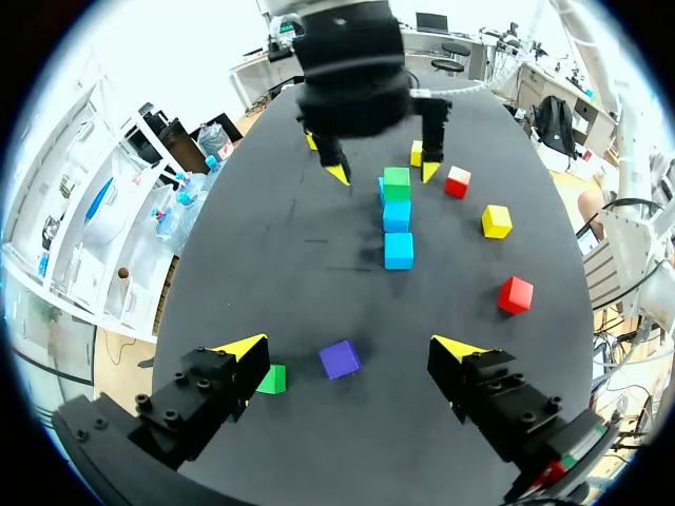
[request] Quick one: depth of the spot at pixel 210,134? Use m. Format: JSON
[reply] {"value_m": 1.433}
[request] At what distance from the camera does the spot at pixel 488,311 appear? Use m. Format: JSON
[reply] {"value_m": 0.208}
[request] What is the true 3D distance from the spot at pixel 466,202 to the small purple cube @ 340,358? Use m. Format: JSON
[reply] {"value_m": 0.256}
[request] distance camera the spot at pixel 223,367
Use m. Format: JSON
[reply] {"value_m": 0.065}
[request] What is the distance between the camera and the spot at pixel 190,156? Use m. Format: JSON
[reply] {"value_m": 1.311}
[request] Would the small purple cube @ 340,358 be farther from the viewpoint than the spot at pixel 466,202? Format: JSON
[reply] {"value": false}
